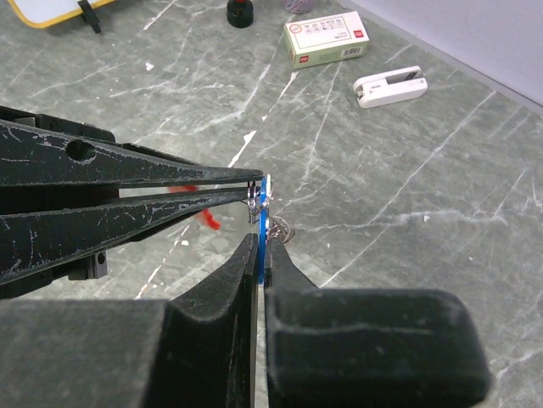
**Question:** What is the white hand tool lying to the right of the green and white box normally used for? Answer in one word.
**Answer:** Stapling

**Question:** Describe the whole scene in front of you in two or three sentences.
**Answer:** Black gripper jaws come in from the left and the bottom and meet at a thin blue item with small metal rings. Below them is a grey marble-patterned surface with white veins, holding a green and white box, a white stapler and something red. Part of a yellow-edged white board shows at the top left, and a pale lavender surface runs along the top right.

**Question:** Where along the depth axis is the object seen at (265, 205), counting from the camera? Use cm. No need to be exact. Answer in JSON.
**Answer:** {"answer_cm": 15}

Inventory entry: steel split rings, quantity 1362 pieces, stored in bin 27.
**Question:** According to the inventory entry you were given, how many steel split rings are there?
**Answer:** 1362 pieces

